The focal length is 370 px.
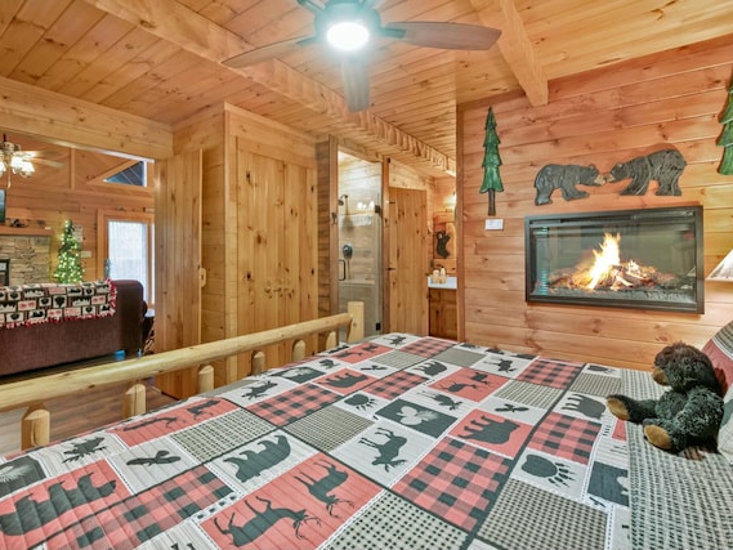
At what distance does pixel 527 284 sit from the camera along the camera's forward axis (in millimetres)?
3011

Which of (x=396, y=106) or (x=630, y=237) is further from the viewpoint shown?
(x=396, y=106)

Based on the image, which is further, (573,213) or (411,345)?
(573,213)

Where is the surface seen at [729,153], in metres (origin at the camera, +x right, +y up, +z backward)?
(2.18, 0.73, -2.30)

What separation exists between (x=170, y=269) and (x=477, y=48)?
286 cm

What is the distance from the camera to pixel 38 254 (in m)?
6.81

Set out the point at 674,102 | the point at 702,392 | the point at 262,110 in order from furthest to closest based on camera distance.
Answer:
1. the point at 262,110
2. the point at 674,102
3. the point at 702,392

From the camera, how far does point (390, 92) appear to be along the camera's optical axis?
9.46 ft

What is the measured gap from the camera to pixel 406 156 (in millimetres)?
4315

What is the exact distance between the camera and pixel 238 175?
2929 millimetres

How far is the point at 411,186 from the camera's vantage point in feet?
17.4

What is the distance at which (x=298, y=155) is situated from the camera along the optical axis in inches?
137

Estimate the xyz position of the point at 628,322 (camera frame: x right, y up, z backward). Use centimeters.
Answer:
(183, -33, -266)

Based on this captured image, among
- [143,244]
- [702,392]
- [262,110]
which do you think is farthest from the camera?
[143,244]

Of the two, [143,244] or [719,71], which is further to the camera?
[143,244]

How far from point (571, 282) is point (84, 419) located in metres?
3.85

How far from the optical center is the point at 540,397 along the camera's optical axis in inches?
58.1

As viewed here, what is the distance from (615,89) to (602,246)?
43.3 inches

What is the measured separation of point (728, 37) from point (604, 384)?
233cm

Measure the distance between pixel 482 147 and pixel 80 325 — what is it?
15.2 feet

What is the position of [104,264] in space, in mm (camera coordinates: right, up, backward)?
(-5380, 213, -7429)

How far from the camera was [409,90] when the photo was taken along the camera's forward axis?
288 centimetres

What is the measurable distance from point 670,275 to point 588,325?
0.60 m
